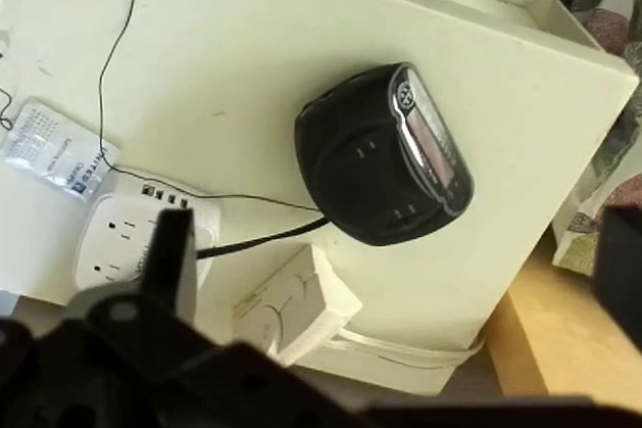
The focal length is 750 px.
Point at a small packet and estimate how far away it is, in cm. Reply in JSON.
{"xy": [48, 147], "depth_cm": 57.9}
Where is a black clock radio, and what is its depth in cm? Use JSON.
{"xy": [389, 180], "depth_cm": 52.6}
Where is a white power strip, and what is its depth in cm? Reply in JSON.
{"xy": [135, 200], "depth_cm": 55.7}
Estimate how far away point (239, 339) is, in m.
0.621
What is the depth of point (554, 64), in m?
0.528
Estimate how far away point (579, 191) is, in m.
0.711
